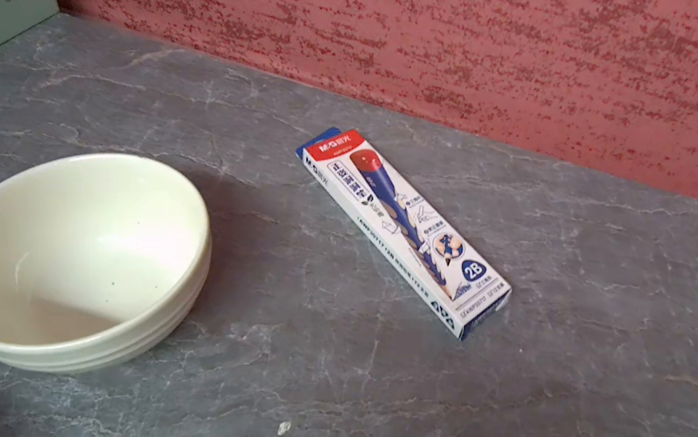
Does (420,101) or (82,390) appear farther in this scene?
(420,101)

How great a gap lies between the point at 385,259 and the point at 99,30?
34.5cm

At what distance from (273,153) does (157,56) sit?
0.511 feet

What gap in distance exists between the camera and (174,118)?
16.64 inches

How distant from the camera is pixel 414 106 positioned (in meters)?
0.474

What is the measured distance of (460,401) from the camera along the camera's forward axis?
0.280 meters

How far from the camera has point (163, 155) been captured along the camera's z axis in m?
0.396

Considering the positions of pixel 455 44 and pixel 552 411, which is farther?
pixel 455 44

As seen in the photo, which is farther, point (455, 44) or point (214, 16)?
point (214, 16)

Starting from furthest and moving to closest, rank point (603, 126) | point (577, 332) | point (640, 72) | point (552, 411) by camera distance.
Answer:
point (603, 126) → point (640, 72) → point (577, 332) → point (552, 411)

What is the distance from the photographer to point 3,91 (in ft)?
1.413

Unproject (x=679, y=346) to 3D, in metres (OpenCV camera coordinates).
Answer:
(0.230, 0.083, 0.305)

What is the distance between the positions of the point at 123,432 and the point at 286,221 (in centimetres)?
15.2

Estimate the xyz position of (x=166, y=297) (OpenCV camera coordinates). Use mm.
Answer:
(-82, 35, 246)

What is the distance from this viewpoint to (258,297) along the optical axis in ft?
1.056

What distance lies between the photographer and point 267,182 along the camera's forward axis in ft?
1.262

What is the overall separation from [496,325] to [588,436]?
0.270ft

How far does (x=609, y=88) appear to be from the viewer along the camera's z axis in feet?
1.280

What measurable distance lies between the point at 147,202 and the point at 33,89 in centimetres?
19.8

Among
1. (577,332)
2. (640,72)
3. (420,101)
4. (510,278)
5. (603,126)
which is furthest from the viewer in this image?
(420,101)

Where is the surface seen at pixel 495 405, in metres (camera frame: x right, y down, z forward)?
(0.088, 0.103, 0.278)

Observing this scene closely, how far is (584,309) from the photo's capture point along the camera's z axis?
322mm

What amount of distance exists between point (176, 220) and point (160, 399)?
91mm
